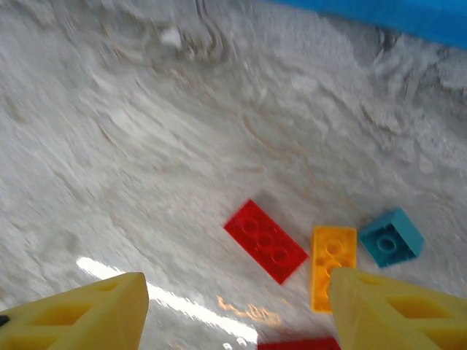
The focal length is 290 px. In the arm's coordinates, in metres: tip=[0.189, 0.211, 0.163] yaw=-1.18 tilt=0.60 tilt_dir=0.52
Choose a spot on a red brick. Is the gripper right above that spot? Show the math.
Red brick: at (265, 240)
Spot straight below the gripper: (252, 246)
Offset right in the picture ≈ 0.010 m
Offset up in the picture ≈ 0.004 m
Picture right, in the arm's axes = (cos(yaw), sin(yaw)) = (cos(-1.18), sin(-1.18)) = (0.381, -0.925)
Picture up, in the arm's axes = (-sin(yaw), cos(yaw)) = (0.925, 0.381)
Move = offset right * picture right + offset up * picture up = 0.010 * (0.381, -0.925) + 0.004 * (0.925, 0.381) = (0.008, -0.008) m
Target = tip + move = (0.189, 0.211) + (0.008, -0.008) = (0.197, 0.203) m
Length of the move = sqrt(0.008^2 + (-0.008)^2) = 0.011 m
Lined up (within 0.02 m)? 0.011 < 0.02, so yes
